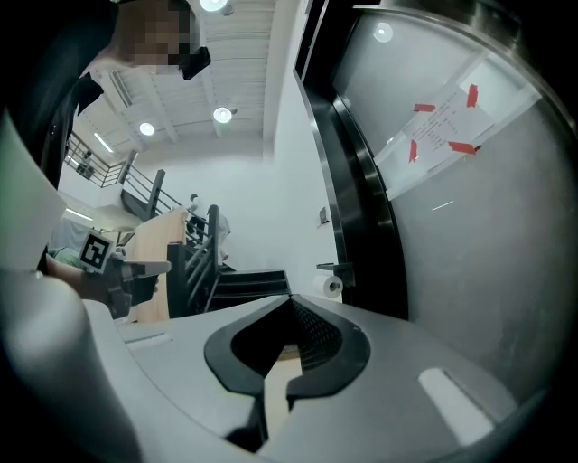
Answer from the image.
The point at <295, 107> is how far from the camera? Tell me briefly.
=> The point at <295, 107> is at a depth of 1.613 m.
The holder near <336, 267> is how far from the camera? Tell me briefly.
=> The holder near <336, 267> is at a depth of 0.554 m.
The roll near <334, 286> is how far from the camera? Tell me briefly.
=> The roll near <334, 286> is at a depth of 0.518 m.
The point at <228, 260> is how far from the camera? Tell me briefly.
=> The point at <228, 260> is at a depth of 3.425 m.
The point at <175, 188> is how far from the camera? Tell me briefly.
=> The point at <175, 188> is at a depth of 3.664 m.
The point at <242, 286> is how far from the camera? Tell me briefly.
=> The point at <242, 286> is at a depth of 2.027 m.
